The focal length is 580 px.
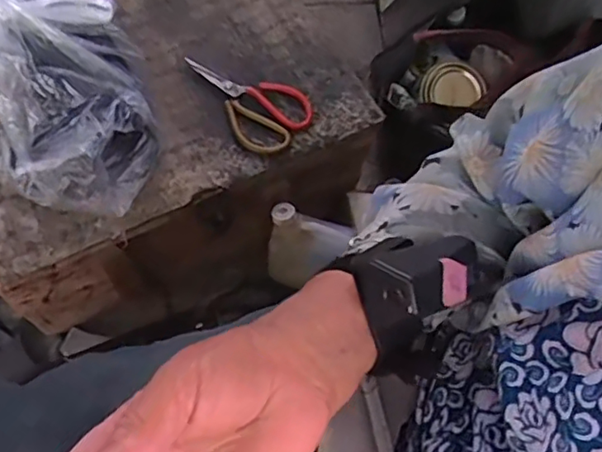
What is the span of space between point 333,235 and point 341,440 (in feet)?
1.201

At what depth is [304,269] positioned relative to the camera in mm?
753

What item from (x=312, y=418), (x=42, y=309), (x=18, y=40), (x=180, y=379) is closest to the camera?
(x=180, y=379)

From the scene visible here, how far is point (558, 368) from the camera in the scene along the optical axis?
27.3cm

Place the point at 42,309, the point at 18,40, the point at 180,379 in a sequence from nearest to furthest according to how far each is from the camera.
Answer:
the point at 180,379
the point at 18,40
the point at 42,309

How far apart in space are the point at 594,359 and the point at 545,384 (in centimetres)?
2.5

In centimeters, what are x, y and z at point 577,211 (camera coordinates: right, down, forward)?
(12.2, -0.6, 26.4)

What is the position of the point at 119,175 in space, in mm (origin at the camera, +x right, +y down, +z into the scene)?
(-195, -54, 615)

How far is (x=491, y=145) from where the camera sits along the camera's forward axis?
12.93 inches

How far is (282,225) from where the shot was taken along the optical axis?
0.685 m

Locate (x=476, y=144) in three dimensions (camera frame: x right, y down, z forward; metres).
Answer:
(0.098, -0.046, 0.331)

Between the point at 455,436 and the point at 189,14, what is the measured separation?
0.614 metres

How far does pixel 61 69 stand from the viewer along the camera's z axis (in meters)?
0.544

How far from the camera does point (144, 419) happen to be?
0.224 meters

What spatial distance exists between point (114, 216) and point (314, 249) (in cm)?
24.4

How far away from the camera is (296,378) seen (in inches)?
10.41

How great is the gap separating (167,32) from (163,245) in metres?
0.273

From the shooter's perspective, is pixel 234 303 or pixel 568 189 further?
pixel 234 303

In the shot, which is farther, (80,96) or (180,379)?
(80,96)

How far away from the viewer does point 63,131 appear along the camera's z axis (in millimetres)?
554

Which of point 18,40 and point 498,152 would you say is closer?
point 498,152

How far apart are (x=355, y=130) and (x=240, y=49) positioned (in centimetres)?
18.6

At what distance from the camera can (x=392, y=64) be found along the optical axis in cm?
82.0
